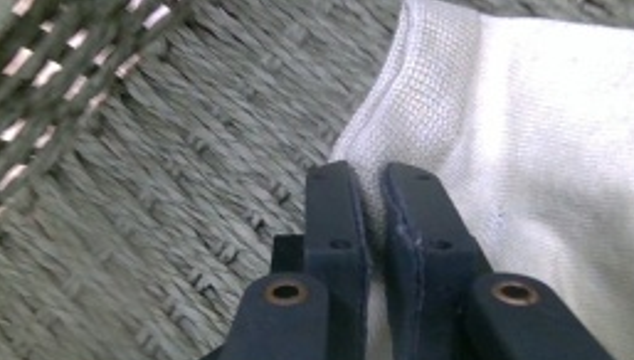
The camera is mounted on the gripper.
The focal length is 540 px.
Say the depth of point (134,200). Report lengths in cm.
14.4 centimeters
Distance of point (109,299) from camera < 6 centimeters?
no
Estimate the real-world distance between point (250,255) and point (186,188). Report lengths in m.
0.025 meters
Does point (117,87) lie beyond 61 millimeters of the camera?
yes
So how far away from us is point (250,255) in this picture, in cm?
13.5 centimeters
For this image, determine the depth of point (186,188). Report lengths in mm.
141 millimeters
